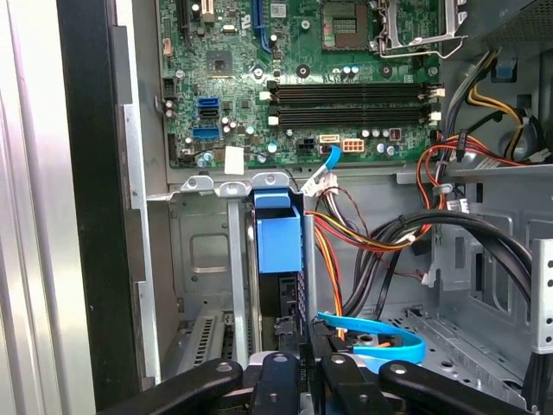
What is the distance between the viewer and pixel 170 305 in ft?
0.920

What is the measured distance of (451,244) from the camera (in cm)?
28.0

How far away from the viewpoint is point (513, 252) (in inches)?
8.67

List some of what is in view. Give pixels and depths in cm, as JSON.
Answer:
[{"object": "disk", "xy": [279, 241], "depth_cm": 16.6}]

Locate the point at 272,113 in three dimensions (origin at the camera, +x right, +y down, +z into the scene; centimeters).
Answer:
(-0.3, -8.3, 28.9)

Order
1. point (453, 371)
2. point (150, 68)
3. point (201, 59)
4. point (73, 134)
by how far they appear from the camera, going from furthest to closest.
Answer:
point (201, 59)
point (150, 68)
point (453, 371)
point (73, 134)

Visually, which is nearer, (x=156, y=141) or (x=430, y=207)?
(x=156, y=141)

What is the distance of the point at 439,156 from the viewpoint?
315mm

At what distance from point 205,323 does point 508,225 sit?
0.246 m

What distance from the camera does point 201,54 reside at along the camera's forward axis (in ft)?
0.957

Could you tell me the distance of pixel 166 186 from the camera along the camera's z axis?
0.969 feet

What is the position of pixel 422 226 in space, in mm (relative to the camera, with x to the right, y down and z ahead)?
(124, 13, 288)

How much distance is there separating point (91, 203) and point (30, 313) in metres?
0.248

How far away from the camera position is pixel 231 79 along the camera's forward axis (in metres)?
0.295

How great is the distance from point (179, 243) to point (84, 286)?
17.3 cm

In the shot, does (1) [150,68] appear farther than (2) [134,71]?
Yes

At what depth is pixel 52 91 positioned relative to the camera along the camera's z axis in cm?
29.8

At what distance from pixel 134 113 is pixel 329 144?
191 mm
